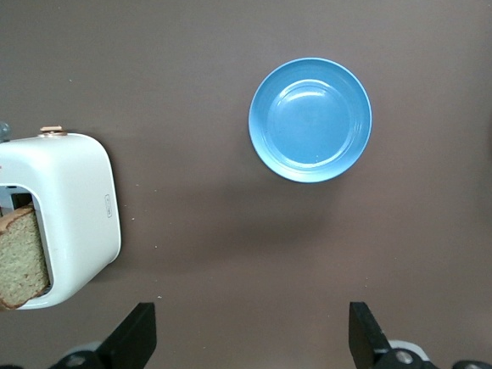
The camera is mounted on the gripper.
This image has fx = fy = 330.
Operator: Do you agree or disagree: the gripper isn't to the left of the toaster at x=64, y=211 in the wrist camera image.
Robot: agree
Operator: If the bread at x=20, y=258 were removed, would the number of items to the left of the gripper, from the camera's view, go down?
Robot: yes
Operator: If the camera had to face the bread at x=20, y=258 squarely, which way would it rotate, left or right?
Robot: left
